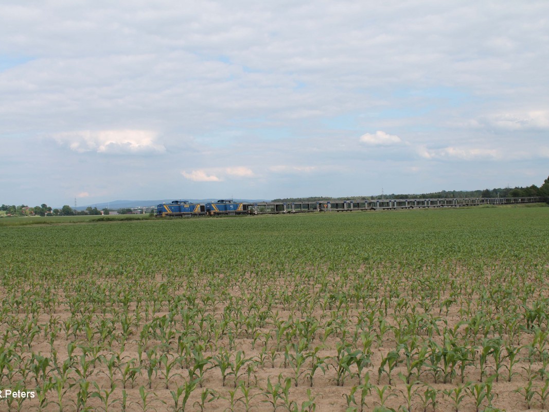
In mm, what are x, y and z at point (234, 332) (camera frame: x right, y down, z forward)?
(-793, 2538, 8471)

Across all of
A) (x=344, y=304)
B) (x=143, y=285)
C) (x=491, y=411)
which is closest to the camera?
(x=491, y=411)

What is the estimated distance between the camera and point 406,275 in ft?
46.3

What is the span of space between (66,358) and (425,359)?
5.90m

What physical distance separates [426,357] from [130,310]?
7.28 metres

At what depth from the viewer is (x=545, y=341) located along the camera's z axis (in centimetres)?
703

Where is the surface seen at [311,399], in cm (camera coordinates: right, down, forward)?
(44, 233, 506)

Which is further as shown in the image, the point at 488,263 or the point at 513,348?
the point at 488,263

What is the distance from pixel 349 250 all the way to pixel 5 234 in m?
37.7

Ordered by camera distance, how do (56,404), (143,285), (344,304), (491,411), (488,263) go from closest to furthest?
(491,411), (56,404), (344,304), (143,285), (488,263)

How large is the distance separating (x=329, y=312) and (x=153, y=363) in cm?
498

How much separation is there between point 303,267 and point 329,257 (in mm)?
2745

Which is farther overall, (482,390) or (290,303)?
(290,303)

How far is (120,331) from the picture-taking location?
28.5 feet

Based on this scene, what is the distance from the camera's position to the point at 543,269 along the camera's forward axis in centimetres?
1434

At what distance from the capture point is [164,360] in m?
6.16

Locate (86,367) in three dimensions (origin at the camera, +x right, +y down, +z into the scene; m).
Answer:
(-2.66, 2.30, 6.02)

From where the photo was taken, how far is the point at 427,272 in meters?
14.9

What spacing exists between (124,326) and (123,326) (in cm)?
3

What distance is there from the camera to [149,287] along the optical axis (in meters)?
13.0

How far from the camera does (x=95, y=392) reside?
17.4 feet

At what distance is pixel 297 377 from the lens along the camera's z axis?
236 inches

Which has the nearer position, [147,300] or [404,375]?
[404,375]
